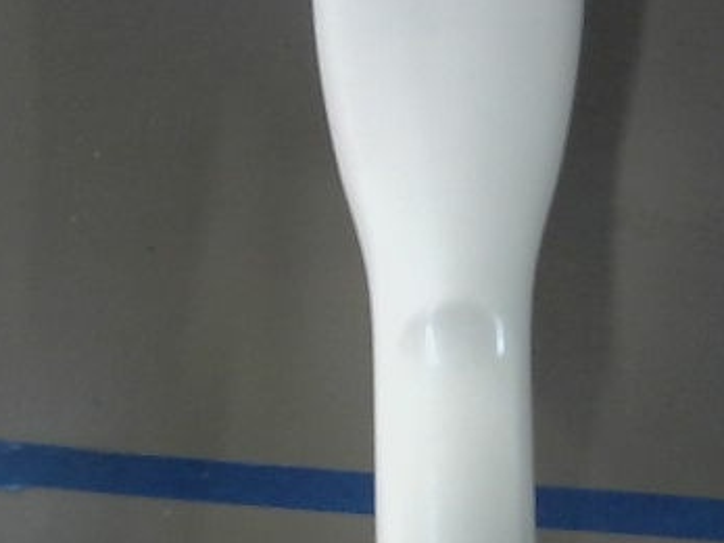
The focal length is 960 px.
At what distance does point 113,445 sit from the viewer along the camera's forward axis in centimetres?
20.6

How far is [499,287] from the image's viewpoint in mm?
138

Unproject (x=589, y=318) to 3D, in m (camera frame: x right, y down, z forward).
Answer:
(0.047, 0.010, 0.198)

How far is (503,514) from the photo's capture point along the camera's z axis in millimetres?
135

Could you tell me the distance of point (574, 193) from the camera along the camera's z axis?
0.633 ft

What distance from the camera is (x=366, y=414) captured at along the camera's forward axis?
0.661ft

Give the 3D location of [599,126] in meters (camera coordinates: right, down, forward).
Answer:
(0.047, -0.029, 0.191)

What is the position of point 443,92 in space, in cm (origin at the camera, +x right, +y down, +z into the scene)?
(1.1, -2.5, 13.5)

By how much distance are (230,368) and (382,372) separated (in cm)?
6.5

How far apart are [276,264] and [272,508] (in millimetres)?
54

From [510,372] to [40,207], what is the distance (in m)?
0.11

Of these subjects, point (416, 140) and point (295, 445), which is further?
point (295, 445)

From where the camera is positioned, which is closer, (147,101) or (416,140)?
(416,140)

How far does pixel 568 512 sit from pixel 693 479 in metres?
0.03

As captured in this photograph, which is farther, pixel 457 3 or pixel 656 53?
pixel 656 53

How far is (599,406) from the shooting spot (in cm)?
20.1

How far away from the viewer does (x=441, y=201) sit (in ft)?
0.45

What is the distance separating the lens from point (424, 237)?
5.41 inches

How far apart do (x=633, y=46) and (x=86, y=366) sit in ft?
0.42

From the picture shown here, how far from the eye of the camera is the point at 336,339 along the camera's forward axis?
19.8 cm
